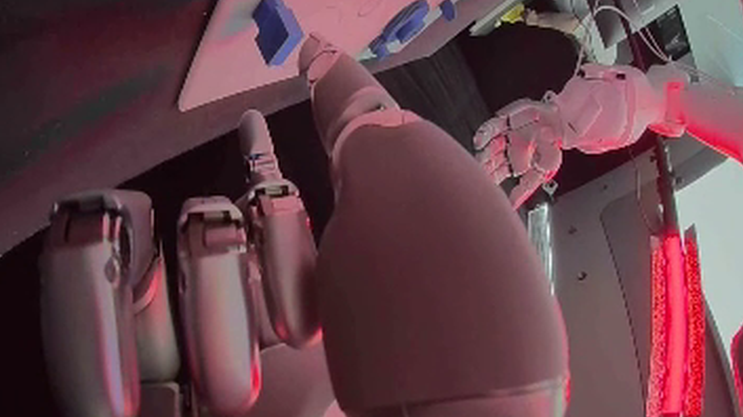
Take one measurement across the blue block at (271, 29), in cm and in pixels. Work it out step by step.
Physical size: about 2.1 cm
Opposite edges: (255, 38), (295, 18)
Size in pixels = sqrt((295 - 255)^2 + (38 - 18)^2) = 45 px
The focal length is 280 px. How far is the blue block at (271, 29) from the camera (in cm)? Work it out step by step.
Distance = focal length * physical size / size in pixels = 280 * 2.1 / 45 = 13.1 cm
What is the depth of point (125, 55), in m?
0.104
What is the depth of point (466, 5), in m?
0.458
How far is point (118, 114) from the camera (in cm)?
13.5
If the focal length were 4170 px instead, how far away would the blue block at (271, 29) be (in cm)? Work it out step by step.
Distance = focal length * physical size / size in pixels = 4170 * 2.1 / 45 = 194.6 cm
